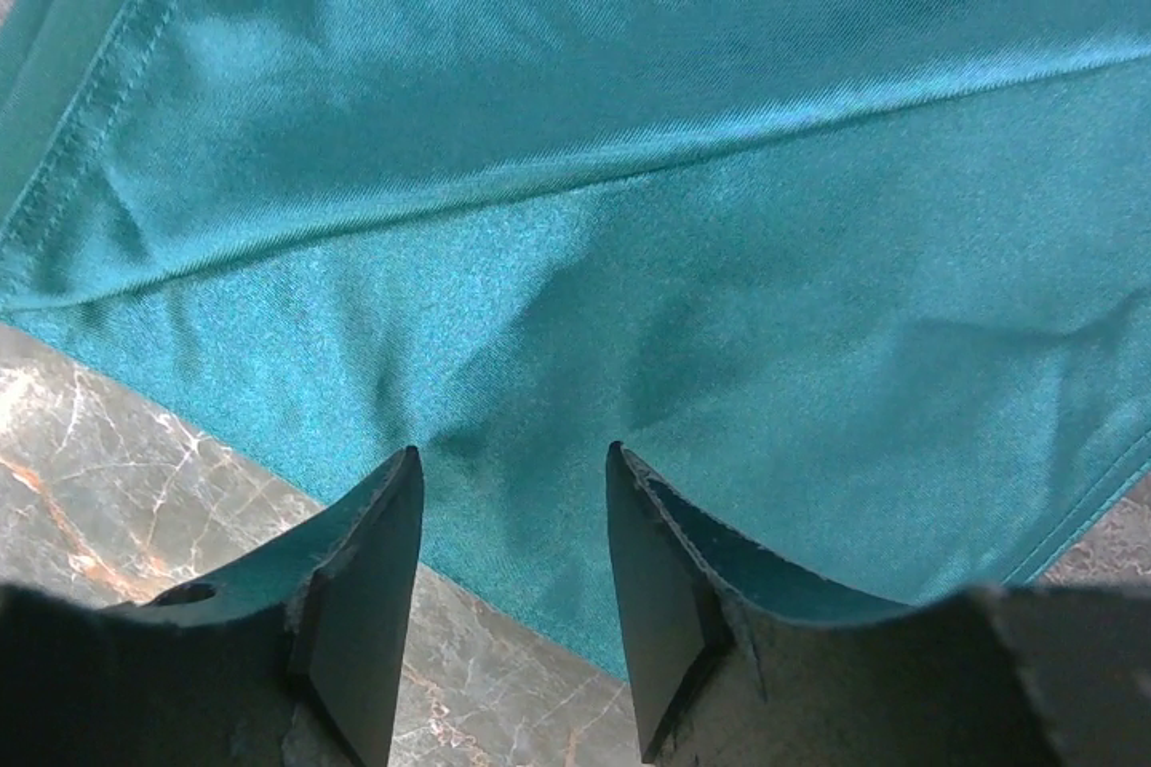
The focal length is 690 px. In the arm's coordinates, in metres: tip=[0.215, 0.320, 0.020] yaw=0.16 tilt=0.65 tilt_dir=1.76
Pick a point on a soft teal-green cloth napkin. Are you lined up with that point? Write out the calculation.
Soft teal-green cloth napkin: pixel (776, 238)
Spot straight below the gripper: (515, 446)
Error right in the picture: about 0.056 m
Error up in the picture: about 0.048 m
Picture right, in the arm's axes = (cos(yaw), sin(yaw)) = (cos(0.16), sin(0.16)) = (0.987, 0.159)
Picture up, in the arm's axes = (-sin(yaw), cos(yaw)) = (-0.159, 0.987)
Move = error right * picture right + error up * picture up = 0.056 * (0.987, 0.159) + 0.048 * (-0.159, 0.987) = (0.048, 0.056) m
Target = tip + move = (0.215, 0.320) + (0.048, 0.056) = (0.263, 0.376) m
Distance to move = sqrt(0.048^2 + 0.056^2) = 0.074 m
Lined up (within 0.02 m)? 0.074 >= 0.02, so no
